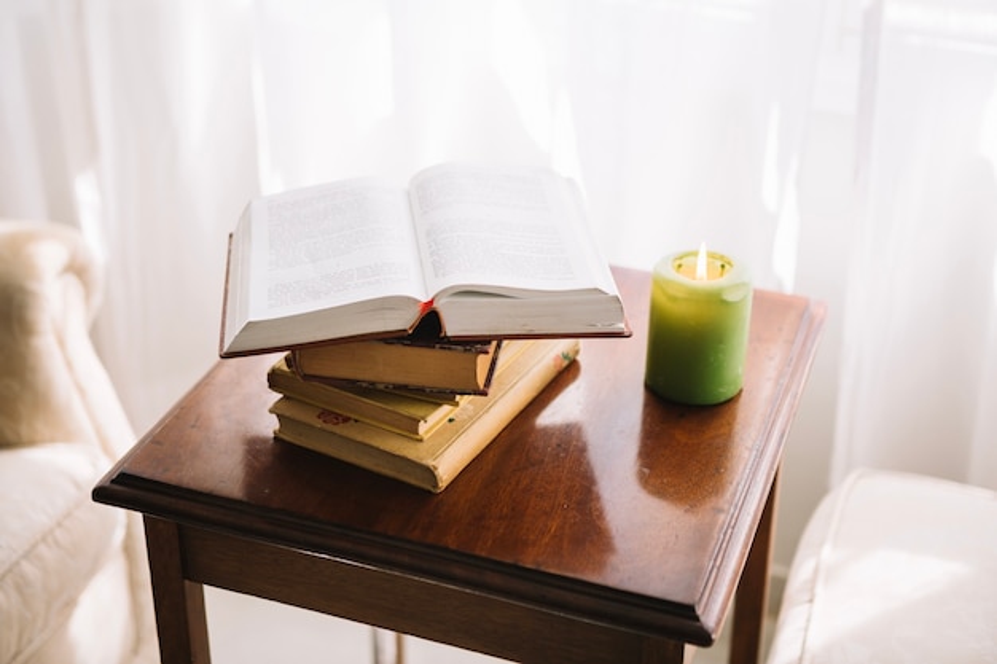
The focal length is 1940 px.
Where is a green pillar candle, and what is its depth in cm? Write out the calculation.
Location: (698, 327)
Edges: (692, 403), (704, 246)
Apparent span = √((704 − 692)² + (403 − 246)²) = 157 px
Actual span ≈ 11.3 cm
Depth = focal length × actual span ÷ apparent span = 1940 × 11.3 ÷ 157 = 139.6 cm
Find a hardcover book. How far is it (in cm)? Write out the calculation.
Location: (418, 263)
Edges: (226, 273), (599, 253)
Apparent span = √((599 − 226)² + (273 − 253)²) = 374 px
Actual span ≈ 25.4 cm
Depth = focal length × actual span ÷ apparent span = 1940 × 25.4 ÷ 374 = 131.8 cm
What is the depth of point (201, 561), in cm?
135.9
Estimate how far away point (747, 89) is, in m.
1.734
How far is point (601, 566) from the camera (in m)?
1.240
